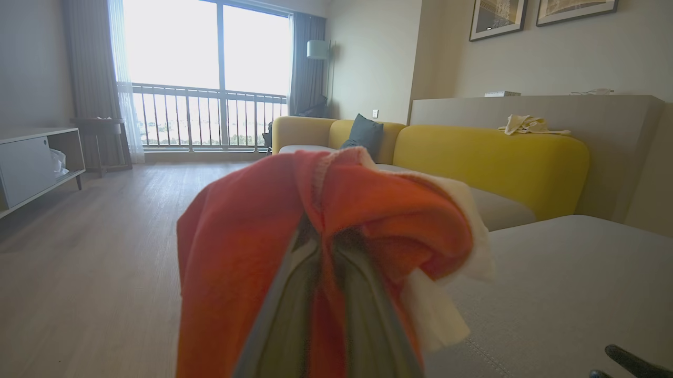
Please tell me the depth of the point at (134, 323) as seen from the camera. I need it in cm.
Roughly 80.4 cm
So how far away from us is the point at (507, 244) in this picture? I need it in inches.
Roughly 26.4 in
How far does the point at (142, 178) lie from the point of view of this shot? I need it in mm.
Roughly 2392 mm
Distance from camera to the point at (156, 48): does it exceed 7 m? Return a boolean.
False
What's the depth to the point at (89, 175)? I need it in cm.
Roughly 231.7 cm
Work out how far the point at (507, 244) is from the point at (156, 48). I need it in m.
Roughly 3.714 m
